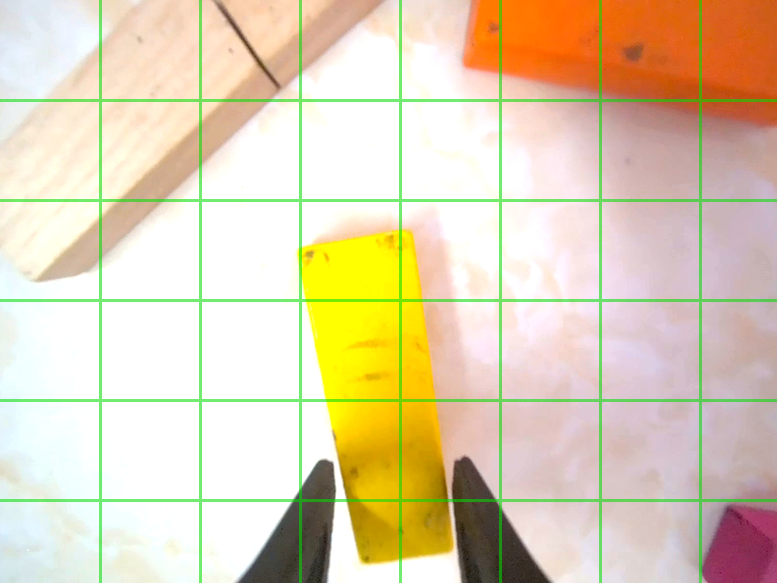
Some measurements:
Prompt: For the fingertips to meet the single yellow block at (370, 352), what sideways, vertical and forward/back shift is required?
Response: It's 0.5 cm left, 3.9 cm up and 0.4 cm forward.

